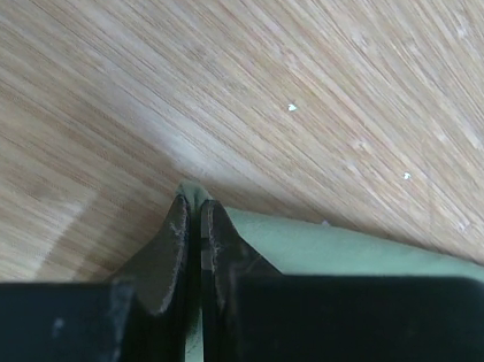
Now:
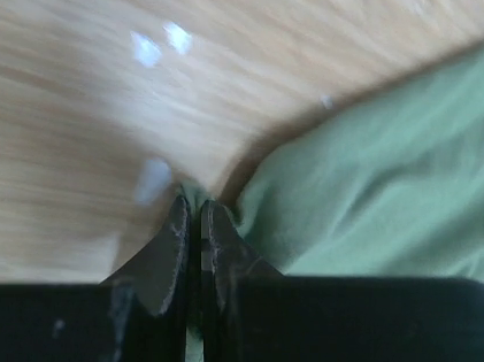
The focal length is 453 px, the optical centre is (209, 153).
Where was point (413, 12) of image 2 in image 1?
[459, 229]
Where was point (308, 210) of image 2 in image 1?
hidden
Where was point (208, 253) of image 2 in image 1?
on the gripper
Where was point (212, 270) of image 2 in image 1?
on the gripper
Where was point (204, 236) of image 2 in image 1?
on the gripper
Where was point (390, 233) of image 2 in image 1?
out of view
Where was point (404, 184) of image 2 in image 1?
hidden
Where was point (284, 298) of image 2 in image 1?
on the gripper
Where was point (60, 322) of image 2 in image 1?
on the gripper
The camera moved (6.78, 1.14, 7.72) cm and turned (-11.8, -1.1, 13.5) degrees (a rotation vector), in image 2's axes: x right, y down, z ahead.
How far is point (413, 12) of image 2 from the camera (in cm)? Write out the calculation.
Match in image 1: (459, 229)
Lens distortion: small
Corrected for the turn = (459, 229) rotated by (11.8, 1.1, -13.5) degrees = (470, 74)
Shift in y = 74 - 12 = 62 px
Pixels from centre = 74 - 153 = -79 px
Depth = (focal length × move down - pixels from centre × move ahead) / shift = (453 × 1.14 - (-79) × 7.72) / 62 = (516.42 - (-609.88)) / 62 = 1126.3 / 62 = 18.2 cm
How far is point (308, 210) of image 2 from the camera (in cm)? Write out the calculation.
Match in image 1: hidden, so can't triangulate
Depth ≈ 17.5 cm
